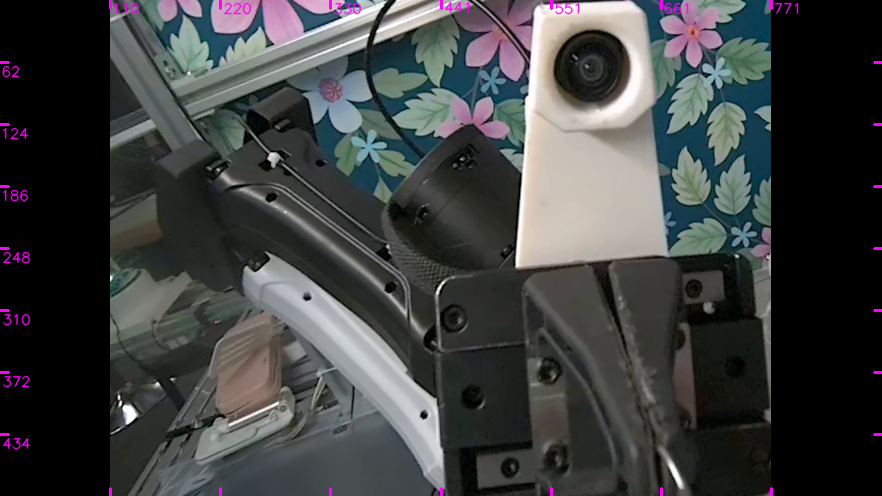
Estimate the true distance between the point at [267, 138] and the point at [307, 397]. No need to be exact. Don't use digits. Fifty-two centimetres
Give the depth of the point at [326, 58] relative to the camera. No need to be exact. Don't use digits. Sixty-five centimetres
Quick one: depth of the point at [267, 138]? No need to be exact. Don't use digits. Forty-two centimetres
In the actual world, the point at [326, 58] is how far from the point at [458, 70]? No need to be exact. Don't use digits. Thirteen centimetres
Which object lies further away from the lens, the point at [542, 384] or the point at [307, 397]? The point at [307, 397]
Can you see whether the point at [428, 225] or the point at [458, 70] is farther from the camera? The point at [458, 70]
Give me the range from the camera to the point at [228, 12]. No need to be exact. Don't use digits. Sixty-seven centimetres
